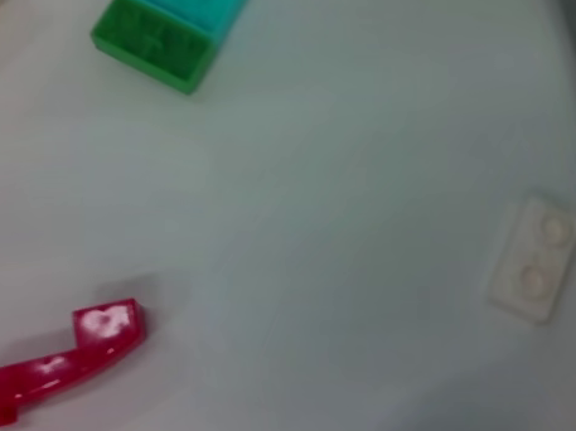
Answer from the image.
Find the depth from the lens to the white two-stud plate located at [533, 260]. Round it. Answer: 21 cm from the camera.
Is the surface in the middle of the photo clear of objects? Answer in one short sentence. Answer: Yes, the middle of the surface is empty.
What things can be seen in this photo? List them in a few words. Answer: Green block, blue block, curved red piece, white two-stud piece
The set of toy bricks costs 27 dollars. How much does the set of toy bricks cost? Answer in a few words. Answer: 27 dollars
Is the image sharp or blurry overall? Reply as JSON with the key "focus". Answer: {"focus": "blurry"}
